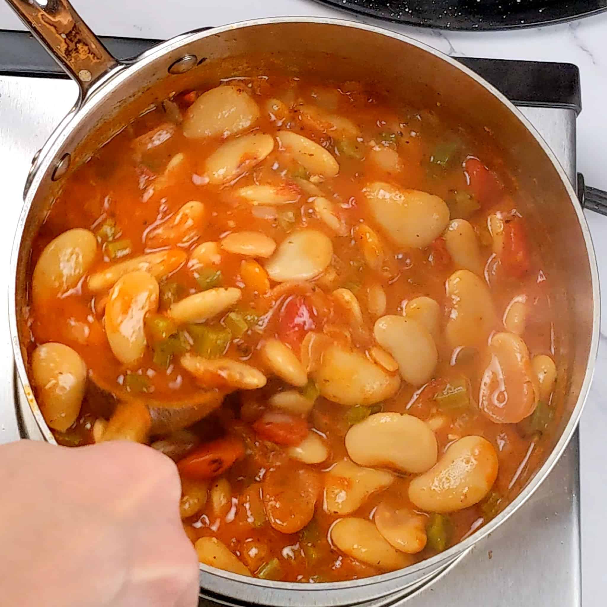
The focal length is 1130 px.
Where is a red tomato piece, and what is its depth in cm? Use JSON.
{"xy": [212, 458], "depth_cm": 36.9}
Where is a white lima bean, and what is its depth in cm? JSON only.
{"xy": [138, 263], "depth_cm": 38.2}
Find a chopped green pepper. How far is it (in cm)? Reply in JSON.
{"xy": [209, 340], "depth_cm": 37.7}
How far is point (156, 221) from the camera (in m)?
0.396
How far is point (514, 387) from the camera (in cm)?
39.0
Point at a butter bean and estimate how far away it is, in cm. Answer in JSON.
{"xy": [457, 477], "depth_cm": 37.6}
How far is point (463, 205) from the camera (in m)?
0.416
